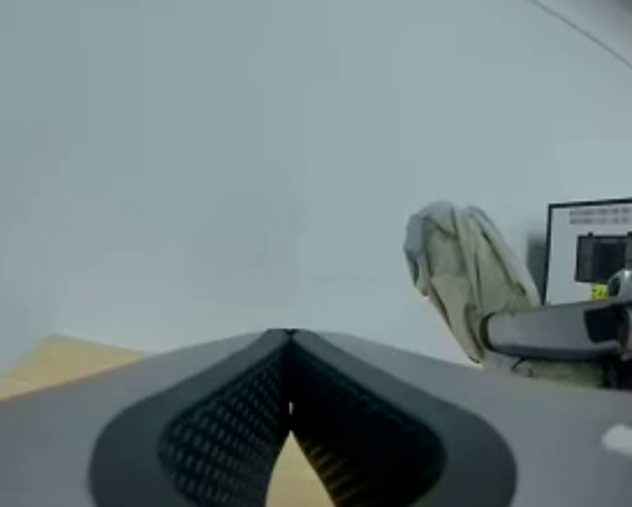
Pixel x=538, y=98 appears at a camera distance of 109 cm.
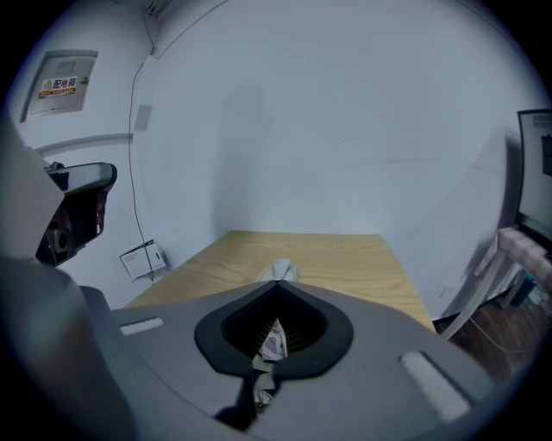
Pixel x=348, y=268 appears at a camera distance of 26 cm.
